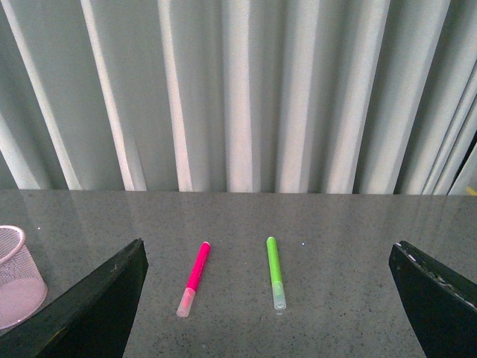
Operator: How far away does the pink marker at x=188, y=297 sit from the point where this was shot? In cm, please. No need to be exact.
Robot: 40 cm
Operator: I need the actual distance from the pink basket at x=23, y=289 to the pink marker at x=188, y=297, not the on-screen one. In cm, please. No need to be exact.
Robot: 21 cm
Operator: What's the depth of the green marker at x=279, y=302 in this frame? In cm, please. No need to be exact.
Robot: 40 cm
